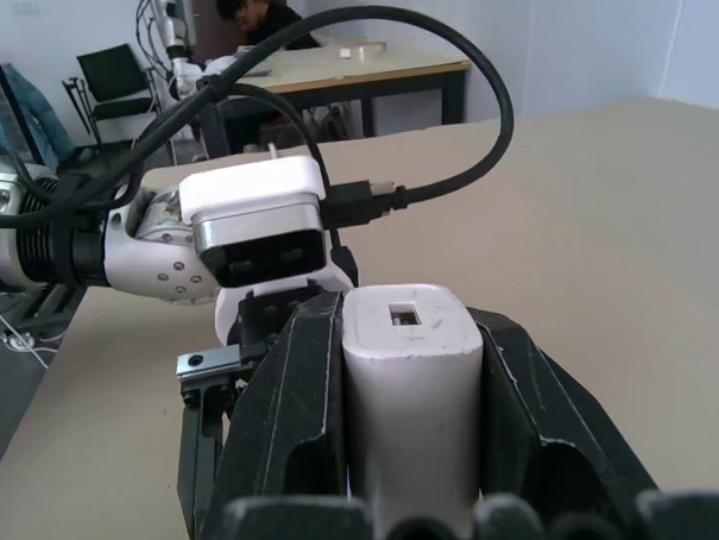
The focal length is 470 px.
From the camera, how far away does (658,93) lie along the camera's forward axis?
776 mm

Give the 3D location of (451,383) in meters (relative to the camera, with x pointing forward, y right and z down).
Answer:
(0.070, 0.014, 0.017)

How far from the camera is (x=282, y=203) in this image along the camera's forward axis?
0.161 meters

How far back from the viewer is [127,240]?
0.836ft

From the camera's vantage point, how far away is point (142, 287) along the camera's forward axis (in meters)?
0.268

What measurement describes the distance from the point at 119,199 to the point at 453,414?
0.747ft

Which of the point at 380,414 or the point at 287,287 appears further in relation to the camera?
the point at 287,287

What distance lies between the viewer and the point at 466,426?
7.4cm

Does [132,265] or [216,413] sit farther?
[132,265]

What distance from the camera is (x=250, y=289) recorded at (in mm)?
202

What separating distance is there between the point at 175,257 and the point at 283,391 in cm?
21.7

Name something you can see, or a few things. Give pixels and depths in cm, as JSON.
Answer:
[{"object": "white charger", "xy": [411, 377], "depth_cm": 6.9}]

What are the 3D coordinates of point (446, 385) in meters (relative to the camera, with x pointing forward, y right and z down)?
(0.070, 0.013, 0.017)

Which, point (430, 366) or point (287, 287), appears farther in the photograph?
point (287, 287)

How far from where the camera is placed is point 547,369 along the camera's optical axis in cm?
6.8

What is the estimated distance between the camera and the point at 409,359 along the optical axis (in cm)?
6.9

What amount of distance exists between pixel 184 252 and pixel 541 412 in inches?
9.13

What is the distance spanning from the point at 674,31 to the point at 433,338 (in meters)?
0.914
